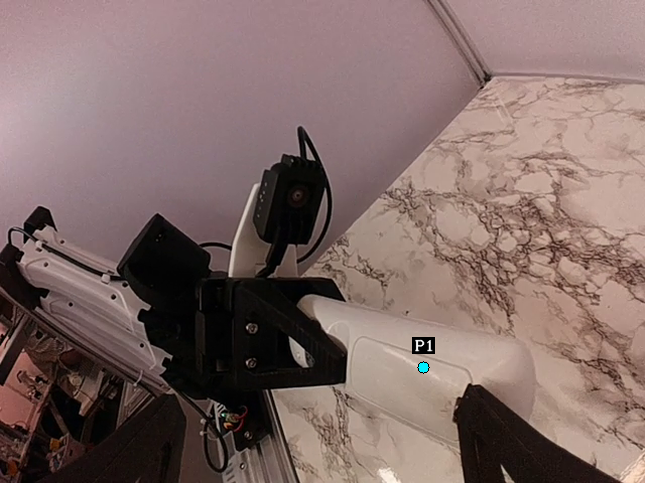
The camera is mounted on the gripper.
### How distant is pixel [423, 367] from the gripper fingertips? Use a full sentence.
The gap between the jaw tips and pixel [423, 367] is about 4.0cm.

